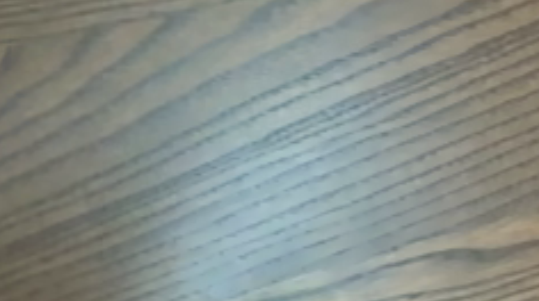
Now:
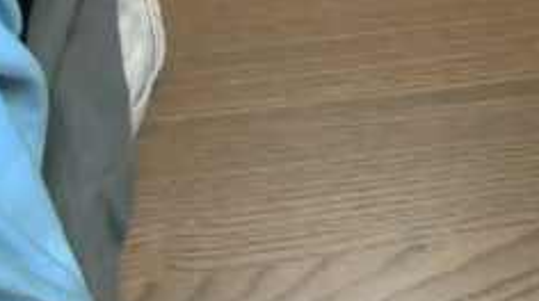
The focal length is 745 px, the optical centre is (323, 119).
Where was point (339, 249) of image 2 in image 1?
[185, 6]
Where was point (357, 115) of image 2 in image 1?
out of view
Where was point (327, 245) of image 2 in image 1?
[170, 1]
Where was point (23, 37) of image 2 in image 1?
out of view
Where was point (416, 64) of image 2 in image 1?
out of view
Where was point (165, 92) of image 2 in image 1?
out of view
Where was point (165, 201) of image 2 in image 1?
out of view
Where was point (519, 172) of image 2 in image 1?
out of view
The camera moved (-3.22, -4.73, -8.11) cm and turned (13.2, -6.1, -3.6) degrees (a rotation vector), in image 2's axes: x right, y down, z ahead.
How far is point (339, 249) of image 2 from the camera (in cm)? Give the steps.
In image 1: (185, 6)
Lens distortion: small
With the camera's turn undone = (185, 6) rotated by (-13.2, 6.1, 3.6) degrees = (269, 173)
Parallax in y = 173 - 249 = -76 px
Pixels from centre = 173 - 119 = 54 px
Depth = (focal length × move down - pixels from centre × move ahead) / parallax = (745 × (-4.73) - 54 × (-8.11)) / (-76) = (-3523.85 - (-437.94)) / (-76) = -3085.91 / (-76) = 40.6 cm
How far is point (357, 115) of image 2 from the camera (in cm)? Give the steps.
In image 1: out of view, so can't triangulate
Depth by eye ≈ 44.0 cm
